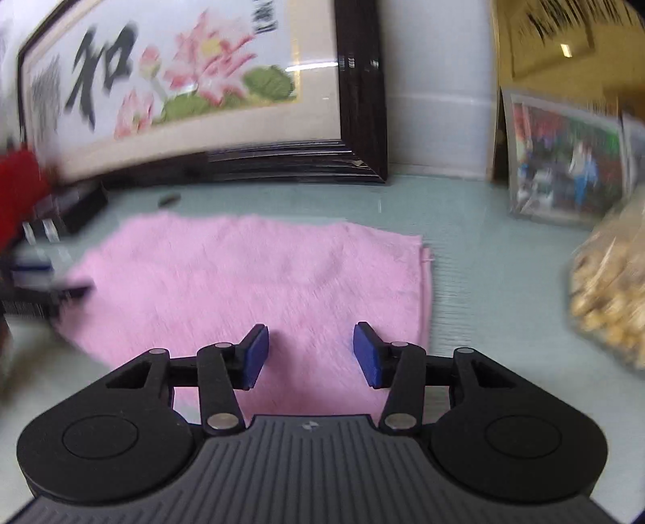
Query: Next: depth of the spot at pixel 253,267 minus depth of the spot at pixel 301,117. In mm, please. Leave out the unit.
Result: -82
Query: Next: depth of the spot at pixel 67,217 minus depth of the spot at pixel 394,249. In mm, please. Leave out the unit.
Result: 100
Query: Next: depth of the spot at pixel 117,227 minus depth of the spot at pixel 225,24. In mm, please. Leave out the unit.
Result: 68
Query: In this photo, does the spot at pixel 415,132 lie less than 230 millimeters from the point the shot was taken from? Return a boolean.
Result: false
